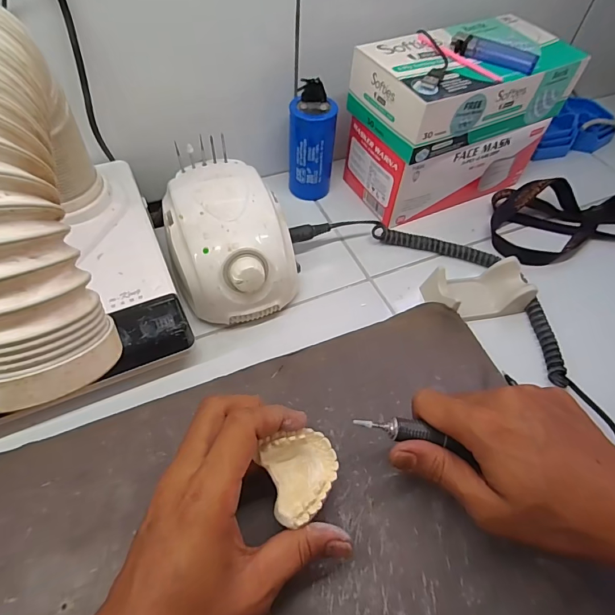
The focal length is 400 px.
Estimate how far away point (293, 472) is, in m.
0.246
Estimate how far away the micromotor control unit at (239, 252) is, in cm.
37.3
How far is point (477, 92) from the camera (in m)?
0.379
